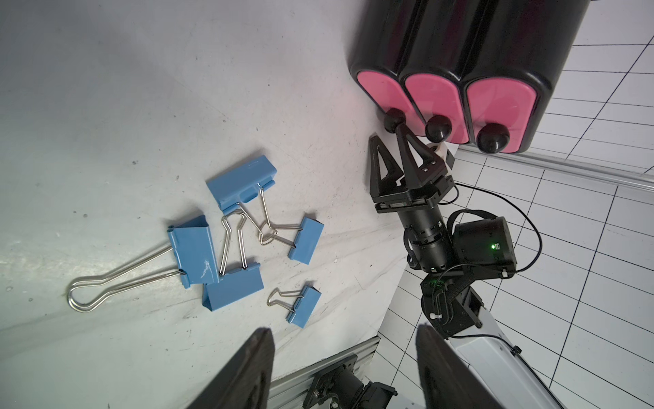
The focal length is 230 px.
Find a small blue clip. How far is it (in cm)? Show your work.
Location: (235, 186)
Endpoints: (215, 199), (273, 166)
Apparent span = sqrt((273 - 215)^2 + (199 - 166)^2) = 67 px
Actual span: about 5.2 cm
Distance from the camera = focal length * actual span / apparent span = 230 * 5.2 / 67 = 17.9 cm
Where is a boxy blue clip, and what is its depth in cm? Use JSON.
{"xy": [307, 299], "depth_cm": 33.3}
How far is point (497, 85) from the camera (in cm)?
18.5
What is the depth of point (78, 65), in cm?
11.2
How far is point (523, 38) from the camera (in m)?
0.172
